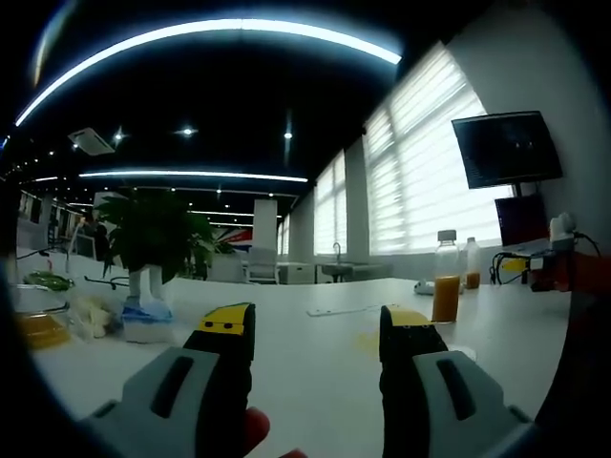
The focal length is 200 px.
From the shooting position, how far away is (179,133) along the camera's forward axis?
8.697 ft

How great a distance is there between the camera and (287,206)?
583.4 centimetres

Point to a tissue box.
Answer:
(143, 320)

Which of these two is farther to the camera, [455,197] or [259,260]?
[259,260]

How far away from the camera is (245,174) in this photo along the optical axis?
409.1 centimetres

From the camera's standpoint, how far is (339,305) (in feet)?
2.275

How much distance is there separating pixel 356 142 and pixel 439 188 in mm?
1782

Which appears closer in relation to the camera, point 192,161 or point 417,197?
point 417,197

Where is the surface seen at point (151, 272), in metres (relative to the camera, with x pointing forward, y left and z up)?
(0.332, 0.355, -0.113)

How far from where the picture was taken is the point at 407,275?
5.607 ft

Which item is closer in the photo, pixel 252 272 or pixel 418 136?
pixel 418 136

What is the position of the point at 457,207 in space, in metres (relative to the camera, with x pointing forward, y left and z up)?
(1.236, -1.094, 0.104)

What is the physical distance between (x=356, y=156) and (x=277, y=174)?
198.5 centimetres

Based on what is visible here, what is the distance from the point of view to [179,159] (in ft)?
10.917

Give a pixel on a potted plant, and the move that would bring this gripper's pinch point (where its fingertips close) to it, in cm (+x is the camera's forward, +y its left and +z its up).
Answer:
(153, 239), offset (20.8, 33.6, 1.3)

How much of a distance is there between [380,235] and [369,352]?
201.1 centimetres

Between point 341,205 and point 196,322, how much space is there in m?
3.098

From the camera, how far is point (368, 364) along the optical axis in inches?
10.97

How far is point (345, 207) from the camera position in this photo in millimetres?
3204
